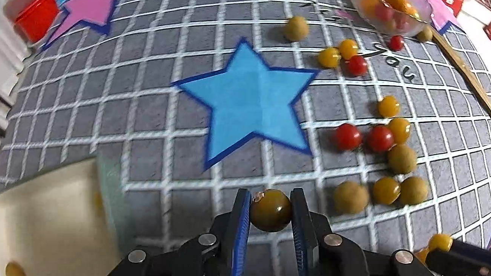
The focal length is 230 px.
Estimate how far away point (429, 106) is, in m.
0.219
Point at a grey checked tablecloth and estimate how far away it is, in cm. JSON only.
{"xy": [192, 21], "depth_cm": 23.1}
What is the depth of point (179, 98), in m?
0.192
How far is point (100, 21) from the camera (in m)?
0.228
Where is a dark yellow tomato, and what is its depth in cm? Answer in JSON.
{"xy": [270, 210], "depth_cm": 11.0}
